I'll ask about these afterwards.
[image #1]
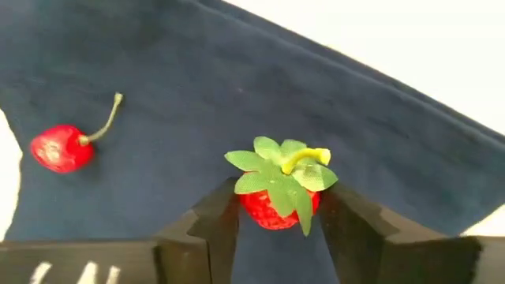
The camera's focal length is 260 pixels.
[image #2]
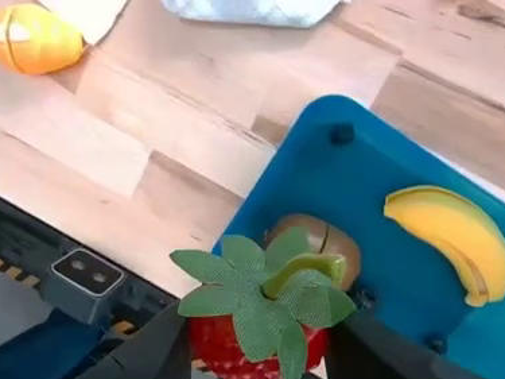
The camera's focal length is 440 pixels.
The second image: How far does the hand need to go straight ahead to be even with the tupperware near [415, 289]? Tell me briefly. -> Estimated 18.1 centimetres.
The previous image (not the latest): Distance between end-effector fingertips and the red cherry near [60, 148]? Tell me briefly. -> My estimate: 10.7 centimetres.
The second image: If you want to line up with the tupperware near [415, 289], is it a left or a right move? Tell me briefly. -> Looks like right.
